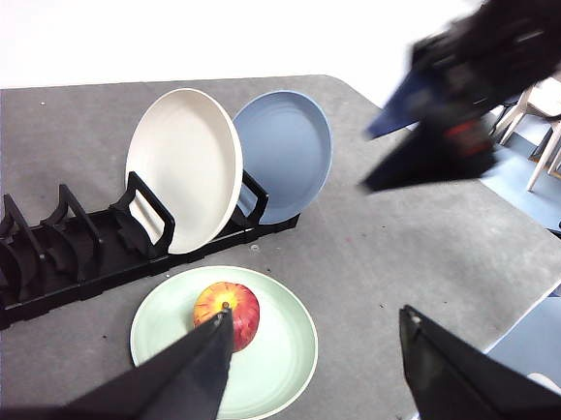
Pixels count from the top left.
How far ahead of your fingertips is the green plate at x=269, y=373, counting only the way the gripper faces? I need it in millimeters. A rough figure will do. The gripper's remaining advance to be level with the green plate is 285 mm.
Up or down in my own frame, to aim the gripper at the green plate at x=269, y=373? To aim directly at the green plate at x=269, y=373, the end effector must shift, in its own frame, down.
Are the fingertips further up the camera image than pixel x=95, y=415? Yes.
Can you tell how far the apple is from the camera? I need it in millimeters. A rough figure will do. The apple lies at roughly 467 mm from the camera.
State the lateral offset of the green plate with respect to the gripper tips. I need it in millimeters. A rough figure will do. Seen from the wrist camera, the green plate is offset from the fingertips by 52 mm left.
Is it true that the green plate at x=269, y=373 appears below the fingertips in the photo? Yes.
